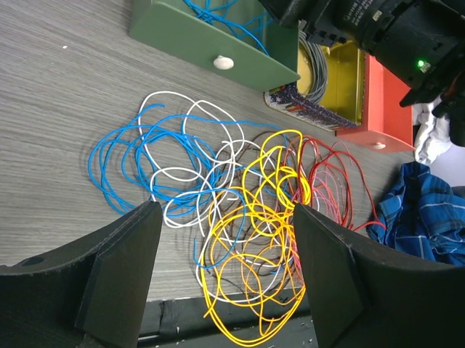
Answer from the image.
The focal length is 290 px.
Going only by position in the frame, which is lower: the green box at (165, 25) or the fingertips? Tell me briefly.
The fingertips are lower in the frame.
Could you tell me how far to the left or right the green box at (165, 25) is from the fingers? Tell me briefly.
Roughly 55 mm left for the green box at (165, 25).
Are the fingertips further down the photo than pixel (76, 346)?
No.
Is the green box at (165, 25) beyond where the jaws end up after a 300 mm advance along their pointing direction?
No
